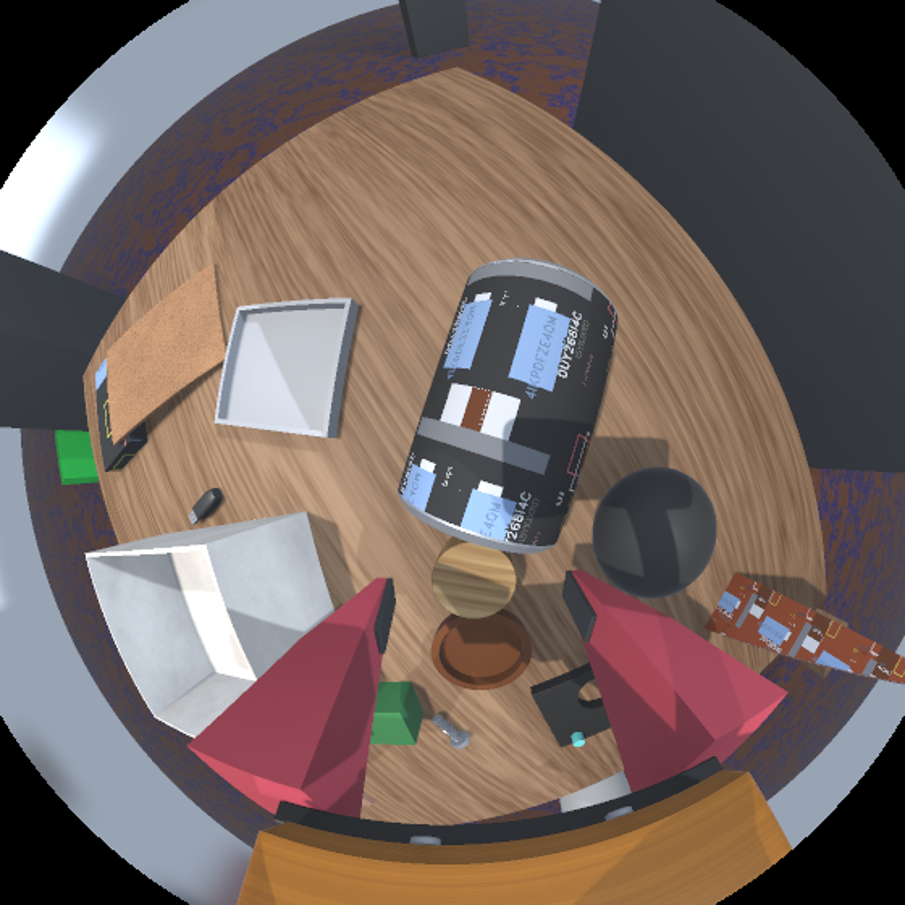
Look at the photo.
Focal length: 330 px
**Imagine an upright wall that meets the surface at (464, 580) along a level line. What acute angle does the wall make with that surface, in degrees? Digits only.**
90

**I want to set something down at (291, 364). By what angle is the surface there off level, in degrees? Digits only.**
0

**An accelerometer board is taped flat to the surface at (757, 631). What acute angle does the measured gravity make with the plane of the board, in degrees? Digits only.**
0

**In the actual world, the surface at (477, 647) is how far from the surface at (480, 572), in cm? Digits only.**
6.6

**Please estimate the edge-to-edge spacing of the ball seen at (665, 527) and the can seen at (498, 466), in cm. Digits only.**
2.0

